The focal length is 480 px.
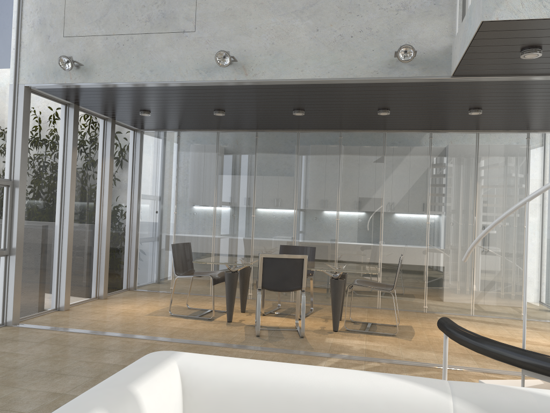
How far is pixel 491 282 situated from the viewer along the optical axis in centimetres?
688

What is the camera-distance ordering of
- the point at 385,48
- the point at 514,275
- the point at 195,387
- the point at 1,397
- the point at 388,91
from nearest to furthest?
the point at 195,387 < the point at 1,397 < the point at 385,48 < the point at 388,91 < the point at 514,275

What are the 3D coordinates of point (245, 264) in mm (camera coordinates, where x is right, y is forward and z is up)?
(-361, 5770, -706)

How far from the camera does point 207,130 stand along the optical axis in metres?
7.78

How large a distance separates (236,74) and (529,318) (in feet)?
17.4

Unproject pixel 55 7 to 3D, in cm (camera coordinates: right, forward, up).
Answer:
(-244, 529, 221)

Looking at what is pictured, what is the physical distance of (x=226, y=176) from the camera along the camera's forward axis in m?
7.73

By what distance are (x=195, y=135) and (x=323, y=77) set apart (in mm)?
3637

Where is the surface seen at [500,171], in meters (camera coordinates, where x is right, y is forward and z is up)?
(3.27, 6.89, 0.50)

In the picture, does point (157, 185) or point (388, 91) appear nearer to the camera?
point (388, 91)

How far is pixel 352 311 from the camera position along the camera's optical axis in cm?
695

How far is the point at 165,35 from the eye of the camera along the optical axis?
501 centimetres

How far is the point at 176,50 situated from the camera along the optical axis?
4.98 metres

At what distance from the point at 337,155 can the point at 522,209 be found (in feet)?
9.08

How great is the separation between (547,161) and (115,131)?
643cm

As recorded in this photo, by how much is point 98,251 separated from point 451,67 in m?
5.40

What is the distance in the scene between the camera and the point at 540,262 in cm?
674

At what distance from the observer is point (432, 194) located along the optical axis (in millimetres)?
7044

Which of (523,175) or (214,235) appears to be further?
(214,235)

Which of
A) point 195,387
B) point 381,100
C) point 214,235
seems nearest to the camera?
point 195,387

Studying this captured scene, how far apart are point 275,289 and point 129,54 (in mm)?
2992

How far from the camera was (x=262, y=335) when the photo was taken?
210 inches

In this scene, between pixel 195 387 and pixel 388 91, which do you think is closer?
pixel 195 387
